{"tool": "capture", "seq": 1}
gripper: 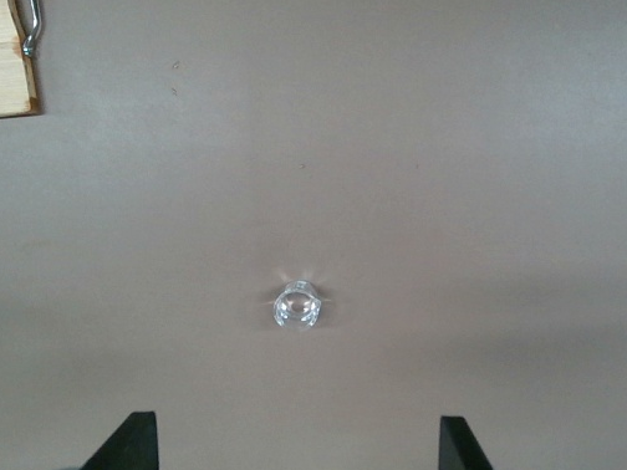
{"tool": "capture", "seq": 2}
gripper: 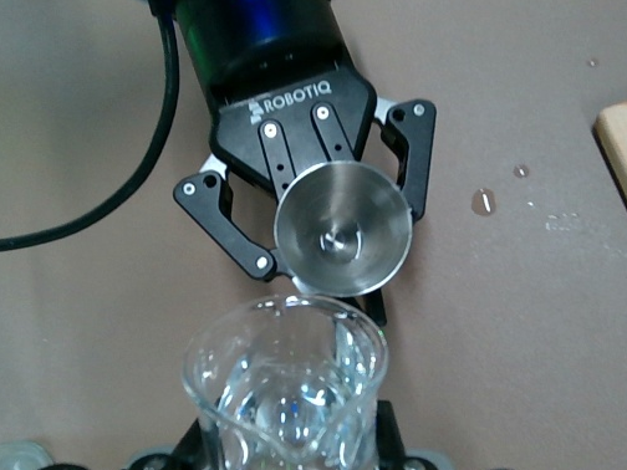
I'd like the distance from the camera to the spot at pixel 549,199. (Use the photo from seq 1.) 549 mm.
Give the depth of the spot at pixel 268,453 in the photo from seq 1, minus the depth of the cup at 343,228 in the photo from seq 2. 431 mm.
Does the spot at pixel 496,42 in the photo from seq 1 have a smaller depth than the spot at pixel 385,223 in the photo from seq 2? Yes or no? No.
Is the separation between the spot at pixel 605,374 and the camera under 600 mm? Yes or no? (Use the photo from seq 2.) Yes.
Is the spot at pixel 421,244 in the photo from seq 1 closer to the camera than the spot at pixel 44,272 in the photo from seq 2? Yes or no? No.
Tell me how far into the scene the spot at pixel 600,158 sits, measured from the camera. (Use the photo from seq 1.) 541 mm.
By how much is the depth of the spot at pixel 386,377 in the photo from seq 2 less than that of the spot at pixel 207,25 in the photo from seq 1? 257 mm.
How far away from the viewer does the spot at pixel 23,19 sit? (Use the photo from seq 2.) 459 mm.
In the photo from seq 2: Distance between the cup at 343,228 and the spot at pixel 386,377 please 150 mm.
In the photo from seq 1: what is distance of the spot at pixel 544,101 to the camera 536 mm.
